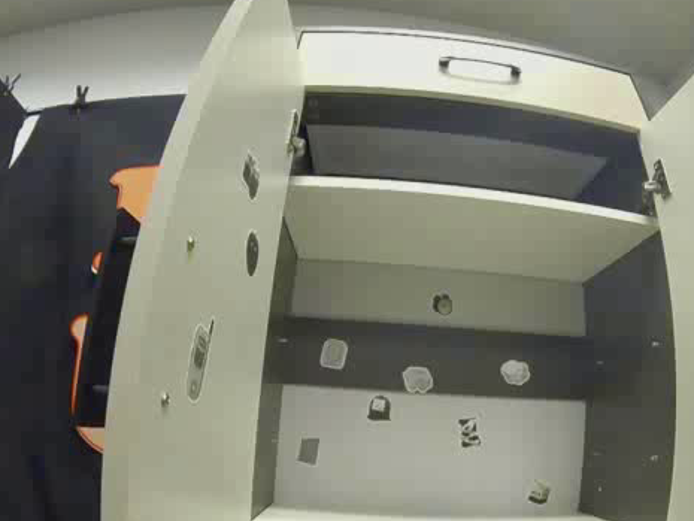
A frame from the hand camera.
Which of these two is further from the camera: the surface at [51, 170], the white cabinet at pixel [452, 229]? Reply in plain English. The surface at [51, 170] is more distant.
Check if the surface at [233, 200] is closer to camera than the surface at [587, 97]. Reply YES or NO. YES
Tell me the distance from the viewpoint to the surface at [245, 184]. Reply in plain English. It's roughly 38.6 centimeters from the lens.
Looking at this photo, is the surface at [436, 102] or the surface at [47, 491] farther from where the picture was taken? Reply in plain English. Looks like the surface at [47, 491].
Tell me the distance from the camera to the surface at [342, 333]. Reply in plain English. I'd say 76.6 centimeters.
how far away is the surface at [245, 184] from the white cabinet at pixel [452, 229]
Reply in plain English. approx 36.0 centimeters
If you measured straight from the surface at [587, 97] to the surface at [436, 102] with a ruler, what would you get? Reply in plain English. Estimated: 22.5 centimeters.
